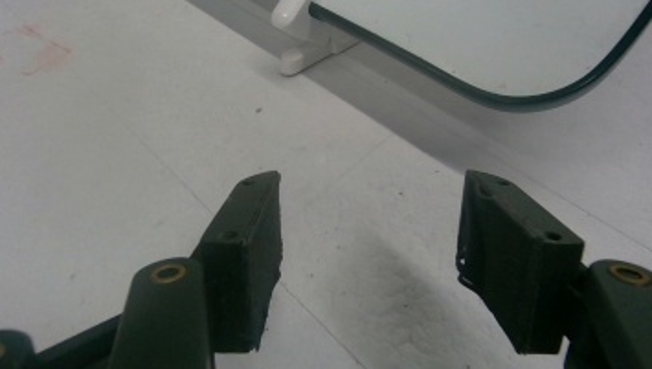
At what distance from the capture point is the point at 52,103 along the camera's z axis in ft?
0.588

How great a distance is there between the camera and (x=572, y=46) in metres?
0.120

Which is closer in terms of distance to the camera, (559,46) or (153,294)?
(153,294)

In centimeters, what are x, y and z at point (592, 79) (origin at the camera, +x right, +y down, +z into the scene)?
(8.0, -3.2, 11.7)

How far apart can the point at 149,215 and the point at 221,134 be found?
0.043 metres

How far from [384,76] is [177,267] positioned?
14.4cm

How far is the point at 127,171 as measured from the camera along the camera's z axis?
0.509ft

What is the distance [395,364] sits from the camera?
11.1cm

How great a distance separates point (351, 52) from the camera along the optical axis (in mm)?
198

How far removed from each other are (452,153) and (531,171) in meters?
0.030

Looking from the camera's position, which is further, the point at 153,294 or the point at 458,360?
the point at 458,360

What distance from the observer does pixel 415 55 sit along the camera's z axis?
0.472 ft

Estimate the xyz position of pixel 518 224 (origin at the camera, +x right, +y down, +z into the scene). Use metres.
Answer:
(0.036, 0.008, 0.074)

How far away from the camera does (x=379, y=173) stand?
0.152 meters

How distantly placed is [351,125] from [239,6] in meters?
0.113

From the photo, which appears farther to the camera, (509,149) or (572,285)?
(509,149)

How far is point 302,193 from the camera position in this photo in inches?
5.79
